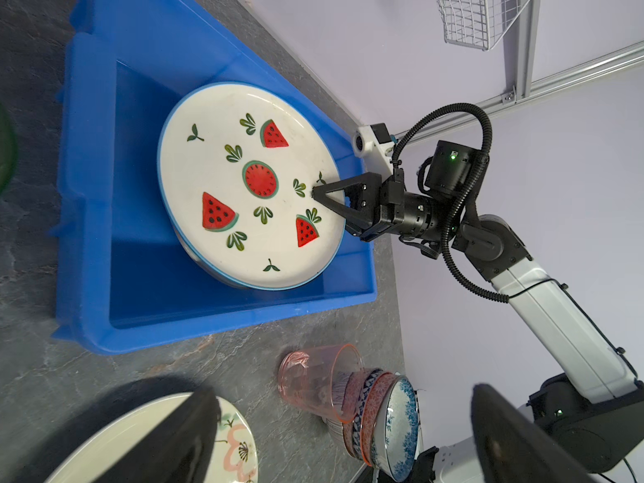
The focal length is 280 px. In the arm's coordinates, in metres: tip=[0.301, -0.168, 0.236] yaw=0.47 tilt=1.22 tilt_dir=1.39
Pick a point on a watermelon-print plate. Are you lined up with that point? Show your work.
Watermelon-print plate: at (244, 157)
Spot straight below the gripper: (69, 385)
Gap right in the image ≈ 0.072 m
Gap up in the image ≈ 0.209 m
Image right, in the arm's axes = (cos(yaw), sin(yaw)) = (cos(0.47), sin(0.47)) = (0.892, 0.453)
Image up, in the arm's axes = (-sin(yaw), cos(yaw)) = (-0.453, 0.892)
Move = gap right × image right + gap up × image up = 0.072 × (0.892, 0.453) + 0.209 × (-0.453, 0.892) = (-0.030, 0.219) m
Target = tip + move = (0.301, -0.168) + (-0.030, 0.219) = (0.271, 0.051) m
Distance to move = √((-0.030)² + 0.219²) = 0.221 m
Lined up (within 0.02 m)? 0.221 ≥ 0.02, so no
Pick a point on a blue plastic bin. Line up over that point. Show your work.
Blue plastic bin: at (172, 35)
Spot straight below the gripper: (69, 385)
Gap right in the image ≈ -0.024 m, after correcting for the viewing angle (in raw pixels, the point is right of the landing spot)
Gap up in the image ≈ 0.264 m
Image right, in the arm's axes = (cos(yaw), sin(yaw)) = (cos(0.47), sin(0.47)) = (0.892, 0.453)
Image up, in the arm's axes = (-sin(yaw), cos(yaw)) = (-0.453, 0.892)
Move = gap right × image right + gap up × image up = -0.024 × (0.892, 0.453) + 0.264 × (-0.453, 0.892) = (-0.141, 0.225) m
Target = tip + move = (0.301, -0.168) + (-0.141, 0.225) = (0.160, 0.057) m
Distance to move = √((-0.141)² + 0.225²) = 0.266 m
Lined up already (within 0.02 m)? 0.266 ≥ 0.02, so no
